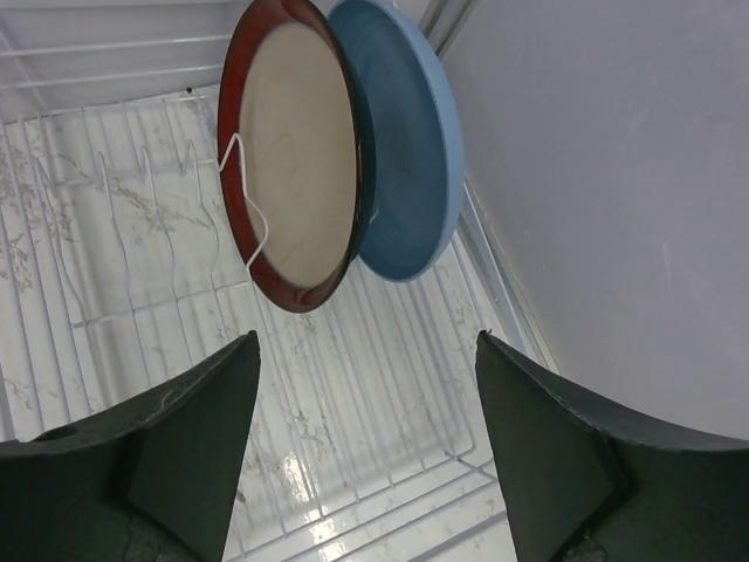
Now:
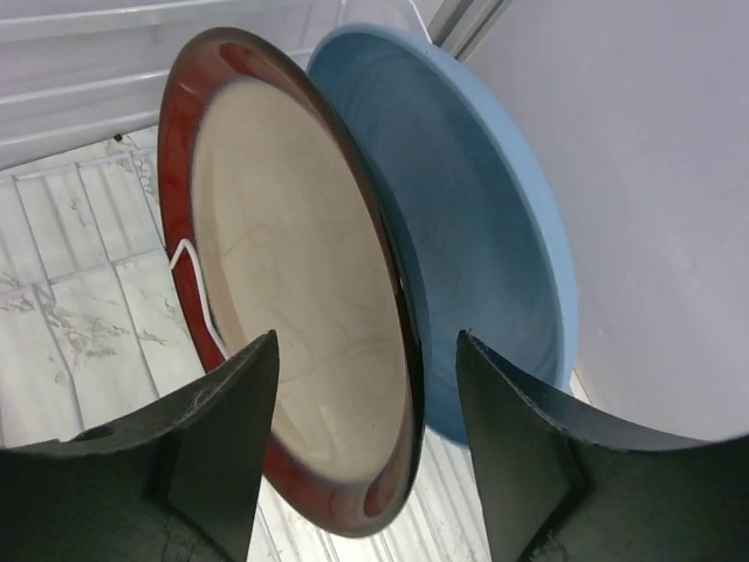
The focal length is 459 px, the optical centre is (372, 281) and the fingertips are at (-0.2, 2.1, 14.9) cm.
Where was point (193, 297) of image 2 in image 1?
[237, 176]
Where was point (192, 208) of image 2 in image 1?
[239, 124]
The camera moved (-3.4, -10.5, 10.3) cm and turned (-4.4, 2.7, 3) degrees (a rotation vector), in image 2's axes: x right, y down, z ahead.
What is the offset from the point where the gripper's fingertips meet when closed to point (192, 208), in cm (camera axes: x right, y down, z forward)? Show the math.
Same point in image 1: (239, 124)
Lens distortion: small
Corrected for the turn = (239, 124) rotated by (4.4, -2.7, -3) degrees = (201, 89)
Parallax in y = 89 - 208 = -119 px
Pixels from centre = 89 - 281 = -192 px
Depth = (focal length * move down - pixels from centre * move ahead) / parallax = (459 * (-10.5) - (-192) * 10.3) / (-119) = (-4819.5 - (-1977.6)) / (-119) = -2841.9 / (-119) = 23.9 cm
Right of the camera = (x - centre x) * depth / focal length = (192 - 372) * 23.9 / 459 = -9.4 cm
Down from the camera = (y - centre y) * depth / focal length = (208 - 281) * 23.9 / 459 = -3.8 cm
From the fingertips = (right, down, depth) - fingertips = (-9.4, -3.8, 23.9) - (-0.2, 2.1, 14.9) = (-9.2, -5.9, 9.0) cm
Between the fingers? no
